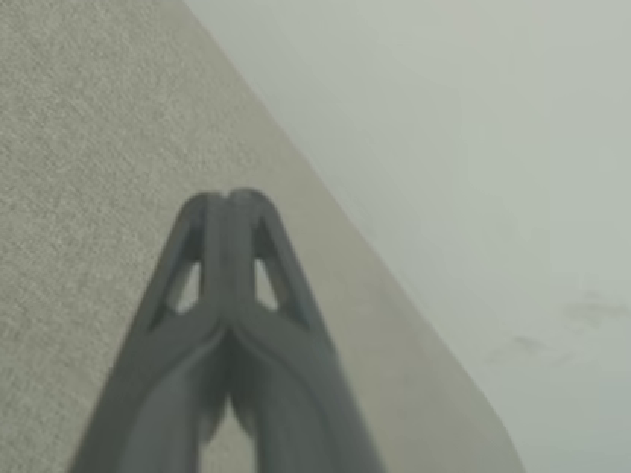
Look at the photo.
Comparing how far the spot at (607, 250) and the spot at (479, 99) are from the camera, the farther is the spot at (607, 250).
Comparing how far the spot at (602, 423) and the spot at (444, 90) are from the camera, the farther is the spot at (602, 423).
Comparing how far the spot at (573, 14) and the spot at (69, 298) are from the camera, the farther is the spot at (573, 14).
Measured in 3D, the distance from the spot at (8, 116) to the spot at (479, 99) is 54.3 centimetres.
Straight-line distance, the spot at (444, 90) to the spot at (607, 250): 28.4 centimetres.
In camera coordinates, the spot at (8, 116) has a depth of 24.4 centimetres.
As the crow flies, the spot at (602, 423) to the spot at (69, 298) is 97.5 centimetres.
